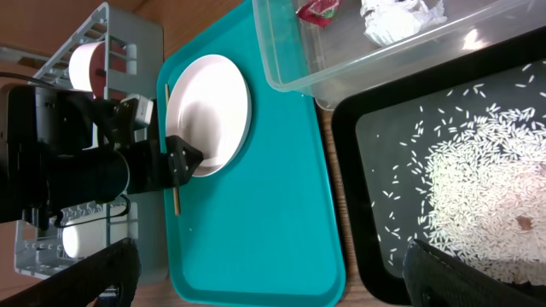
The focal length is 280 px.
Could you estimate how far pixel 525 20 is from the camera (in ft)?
0.573

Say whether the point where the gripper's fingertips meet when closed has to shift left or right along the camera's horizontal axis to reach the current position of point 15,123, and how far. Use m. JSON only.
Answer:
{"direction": "left", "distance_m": 0.222}

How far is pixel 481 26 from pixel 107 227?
0.495 metres

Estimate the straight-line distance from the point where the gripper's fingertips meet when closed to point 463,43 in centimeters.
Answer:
20.1

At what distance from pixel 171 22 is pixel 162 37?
3.3 cm

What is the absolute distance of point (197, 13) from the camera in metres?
0.494

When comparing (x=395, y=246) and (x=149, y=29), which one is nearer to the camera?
(x=395, y=246)

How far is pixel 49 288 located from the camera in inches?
2.38

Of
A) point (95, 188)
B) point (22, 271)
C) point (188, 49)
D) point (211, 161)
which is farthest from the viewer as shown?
point (22, 271)

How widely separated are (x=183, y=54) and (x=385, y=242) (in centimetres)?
42.6

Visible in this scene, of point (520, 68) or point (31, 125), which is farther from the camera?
point (31, 125)

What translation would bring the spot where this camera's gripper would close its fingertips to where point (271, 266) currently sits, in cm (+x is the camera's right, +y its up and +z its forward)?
(0.2, -10.7, 24.8)

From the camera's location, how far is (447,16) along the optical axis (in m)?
0.252

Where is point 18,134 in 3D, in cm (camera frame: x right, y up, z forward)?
(-22.1, 1.6, 24.0)

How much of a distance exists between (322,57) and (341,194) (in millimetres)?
162

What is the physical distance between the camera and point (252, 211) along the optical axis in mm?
370

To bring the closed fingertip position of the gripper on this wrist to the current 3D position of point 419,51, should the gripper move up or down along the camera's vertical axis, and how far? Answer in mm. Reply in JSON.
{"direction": "up", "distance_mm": 106}

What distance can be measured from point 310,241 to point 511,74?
0.795 feet

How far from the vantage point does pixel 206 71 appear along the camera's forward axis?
1.448 feet

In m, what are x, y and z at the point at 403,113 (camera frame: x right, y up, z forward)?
(0.129, 0.038, 0.269)

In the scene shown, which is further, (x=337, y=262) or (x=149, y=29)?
(x=149, y=29)

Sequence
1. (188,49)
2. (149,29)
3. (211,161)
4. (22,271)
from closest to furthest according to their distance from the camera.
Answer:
(211,161) → (188,49) → (149,29) → (22,271)

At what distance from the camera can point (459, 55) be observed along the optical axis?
21.0 centimetres

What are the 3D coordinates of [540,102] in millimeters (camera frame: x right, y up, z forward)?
(207, 38, 211)

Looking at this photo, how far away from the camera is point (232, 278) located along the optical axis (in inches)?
14.98

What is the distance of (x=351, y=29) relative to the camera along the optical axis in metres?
0.312

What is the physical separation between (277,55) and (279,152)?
13.8cm
